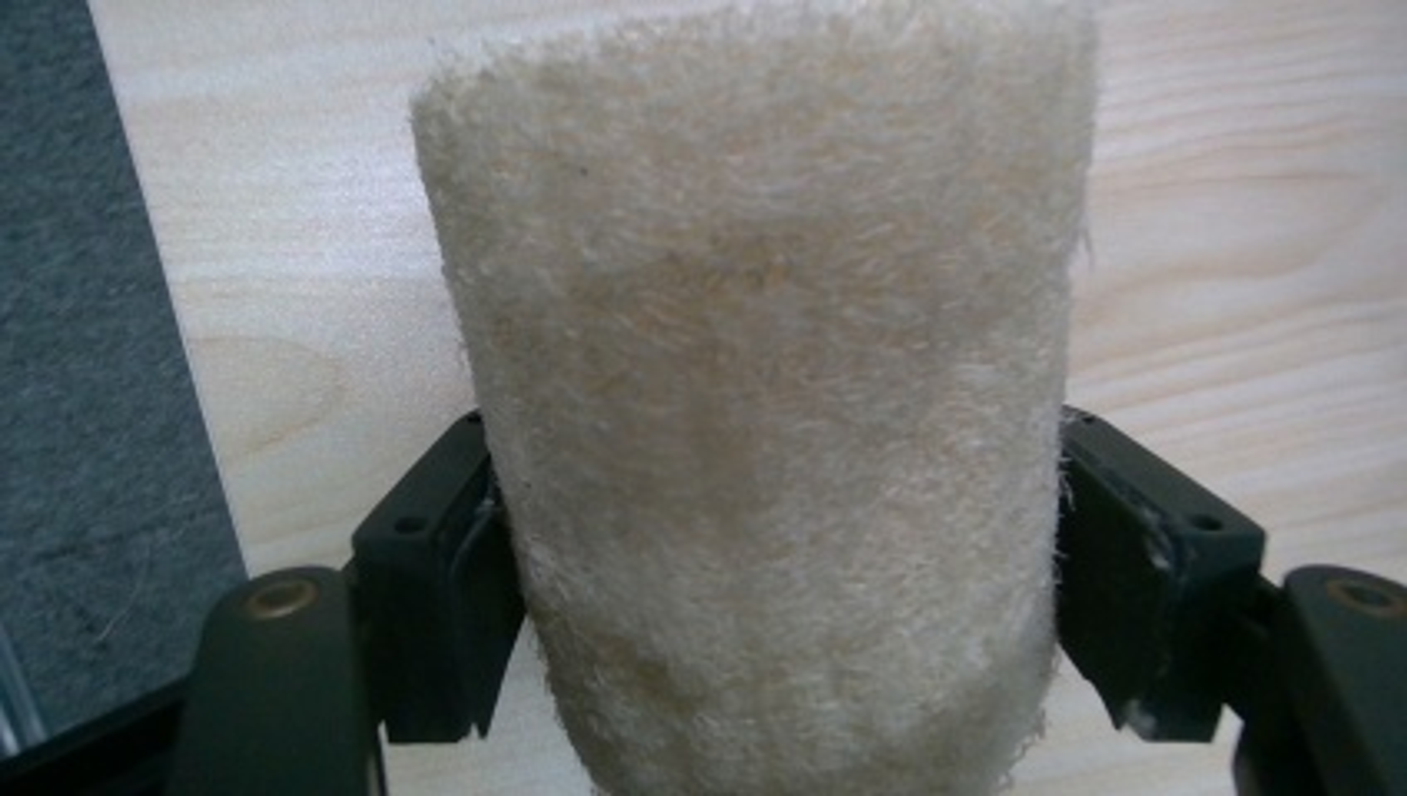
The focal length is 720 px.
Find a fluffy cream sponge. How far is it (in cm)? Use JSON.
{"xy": [758, 190], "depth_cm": 5.0}
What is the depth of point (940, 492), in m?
0.061
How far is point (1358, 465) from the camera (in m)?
0.142
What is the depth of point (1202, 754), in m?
0.143
